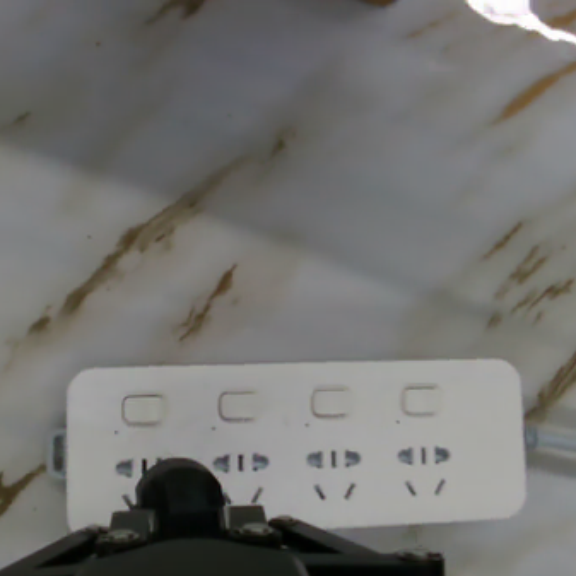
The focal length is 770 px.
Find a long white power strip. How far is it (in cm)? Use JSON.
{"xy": [363, 443], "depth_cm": 34.3}
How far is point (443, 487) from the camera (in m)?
0.35
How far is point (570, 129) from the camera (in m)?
0.40
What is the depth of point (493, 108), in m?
0.40
